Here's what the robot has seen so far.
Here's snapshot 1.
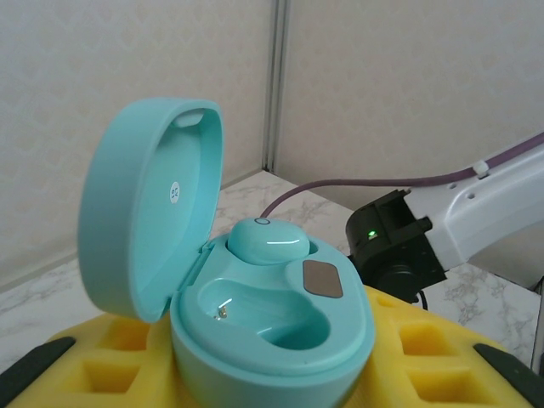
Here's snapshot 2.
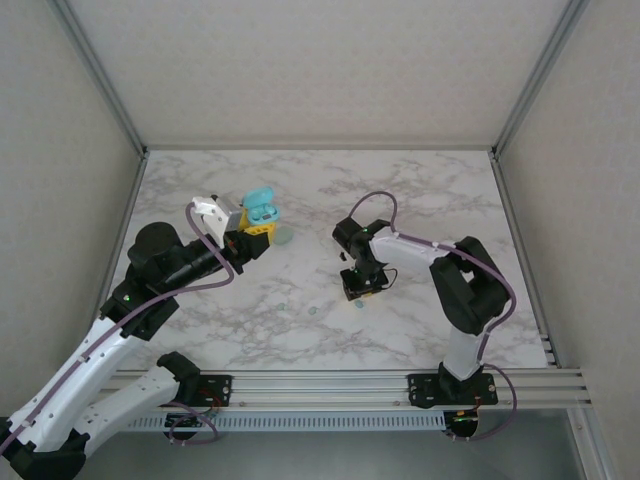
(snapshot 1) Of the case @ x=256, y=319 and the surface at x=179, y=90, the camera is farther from the surface at x=179, y=90.
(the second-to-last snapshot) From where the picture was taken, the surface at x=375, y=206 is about 30.0 cm away.
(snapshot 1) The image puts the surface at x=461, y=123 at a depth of 66.8 cm.
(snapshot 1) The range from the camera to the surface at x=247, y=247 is 7.9 cm.
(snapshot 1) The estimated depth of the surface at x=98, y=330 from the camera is 6.4 cm.
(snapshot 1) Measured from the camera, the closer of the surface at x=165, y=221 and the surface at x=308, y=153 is the surface at x=165, y=221.
